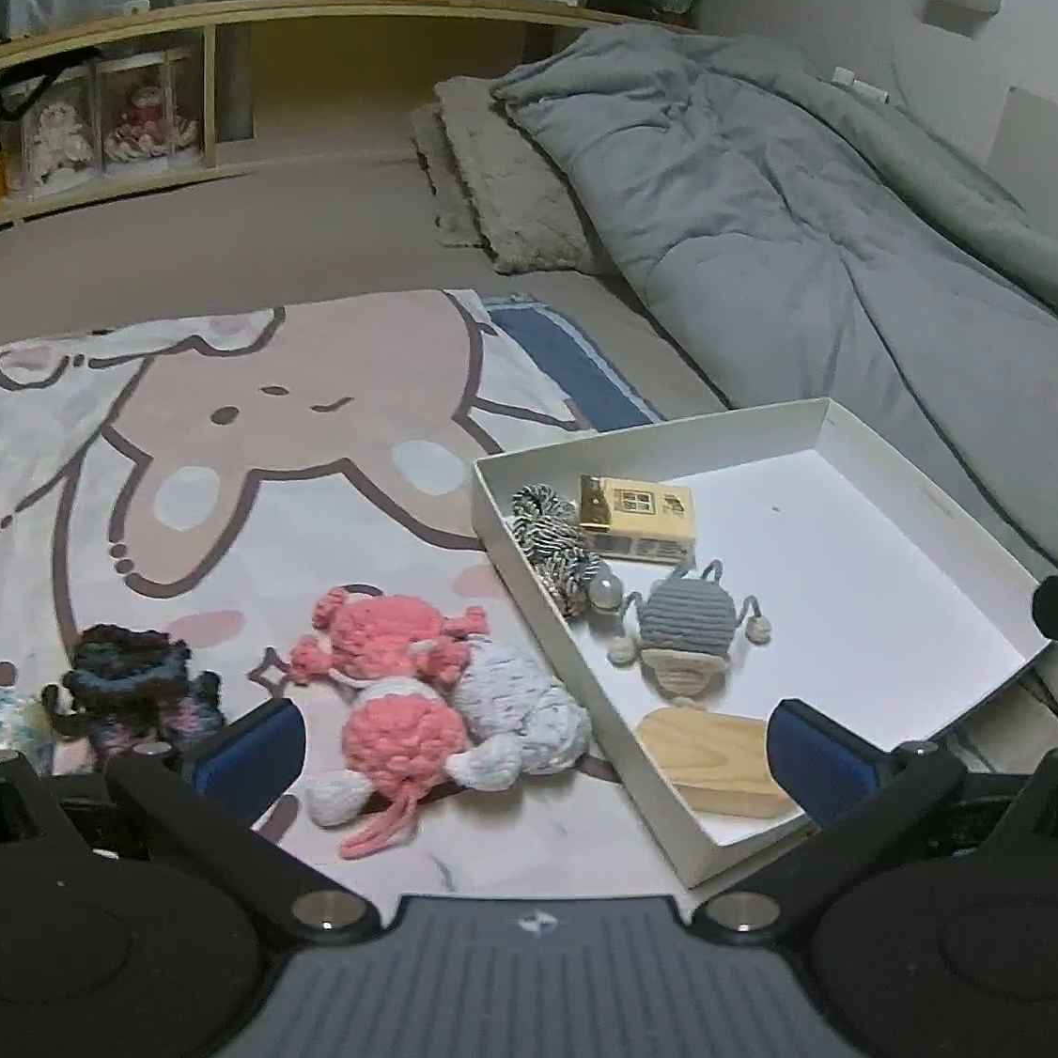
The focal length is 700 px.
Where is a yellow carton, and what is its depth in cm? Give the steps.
Location: (644, 515)
Edges: (579, 512), (695, 527)
Size in pixels = sqrt((695 - 579)^2 + (527 - 512)^2) = 117 px
Actual size: about 7.3 cm
Distance = focal length * actual size / size in pixels = 700 * 7.3 / 117 = 43.7 cm
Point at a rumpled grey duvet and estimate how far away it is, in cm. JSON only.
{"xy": [820, 233], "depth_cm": 65.7}
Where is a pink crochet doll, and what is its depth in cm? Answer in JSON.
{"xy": [397, 703], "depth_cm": 29.1}
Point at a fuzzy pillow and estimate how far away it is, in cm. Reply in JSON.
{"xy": [501, 177], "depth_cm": 80.5}
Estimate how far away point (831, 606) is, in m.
0.422
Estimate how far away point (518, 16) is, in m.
0.920
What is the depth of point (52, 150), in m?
0.815
